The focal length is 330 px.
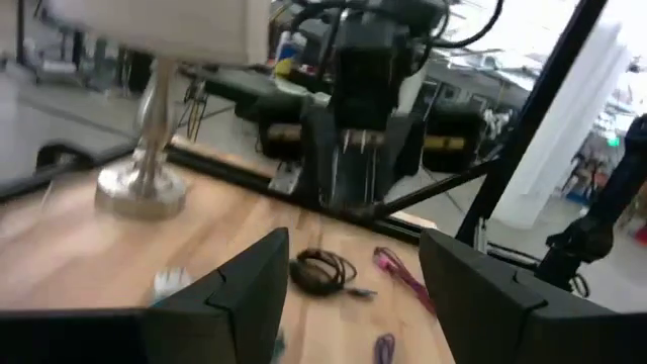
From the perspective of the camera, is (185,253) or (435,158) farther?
(185,253)

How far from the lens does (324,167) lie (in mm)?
251

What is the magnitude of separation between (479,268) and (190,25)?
0.412m

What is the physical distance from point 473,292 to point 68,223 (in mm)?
580

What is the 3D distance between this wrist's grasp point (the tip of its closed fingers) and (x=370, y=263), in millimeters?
591

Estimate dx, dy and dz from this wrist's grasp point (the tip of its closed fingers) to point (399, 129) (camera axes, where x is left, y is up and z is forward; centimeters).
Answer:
(-4.7, 6.2, 14.7)

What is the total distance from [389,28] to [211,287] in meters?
0.254

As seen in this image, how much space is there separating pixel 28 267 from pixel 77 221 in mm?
119

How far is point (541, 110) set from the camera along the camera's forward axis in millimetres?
666

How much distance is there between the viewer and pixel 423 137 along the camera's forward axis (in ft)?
0.851

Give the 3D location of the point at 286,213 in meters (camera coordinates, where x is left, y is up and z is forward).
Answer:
(0.092, -0.065, 0.755)

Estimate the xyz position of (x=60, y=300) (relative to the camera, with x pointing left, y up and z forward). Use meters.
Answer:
(0.293, -0.127, 0.356)

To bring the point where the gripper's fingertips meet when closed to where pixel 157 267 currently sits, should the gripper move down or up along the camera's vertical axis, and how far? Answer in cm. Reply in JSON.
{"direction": "down", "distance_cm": 9.8}

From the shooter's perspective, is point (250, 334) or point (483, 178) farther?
point (483, 178)

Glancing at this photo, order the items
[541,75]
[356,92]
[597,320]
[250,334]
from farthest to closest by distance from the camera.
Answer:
1. [541,75]
2. [356,92]
3. [250,334]
4. [597,320]

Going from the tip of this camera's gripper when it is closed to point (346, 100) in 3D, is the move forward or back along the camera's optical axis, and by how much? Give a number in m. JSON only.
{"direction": "forward", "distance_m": 0.156}

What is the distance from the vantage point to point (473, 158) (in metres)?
0.263

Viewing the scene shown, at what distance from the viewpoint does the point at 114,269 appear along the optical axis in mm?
430

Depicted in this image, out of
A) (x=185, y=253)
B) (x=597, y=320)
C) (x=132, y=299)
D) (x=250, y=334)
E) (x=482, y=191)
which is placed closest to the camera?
(x=597, y=320)

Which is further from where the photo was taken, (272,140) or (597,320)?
(272,140)

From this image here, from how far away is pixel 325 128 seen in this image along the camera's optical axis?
0.262 m

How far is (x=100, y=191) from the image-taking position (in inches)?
20.80

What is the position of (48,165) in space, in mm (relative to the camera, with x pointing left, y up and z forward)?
(490, 35, 569)

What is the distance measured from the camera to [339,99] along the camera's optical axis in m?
0.267

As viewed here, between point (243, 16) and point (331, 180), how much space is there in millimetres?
282

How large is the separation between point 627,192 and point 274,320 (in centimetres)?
85.6

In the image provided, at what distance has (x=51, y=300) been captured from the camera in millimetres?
351
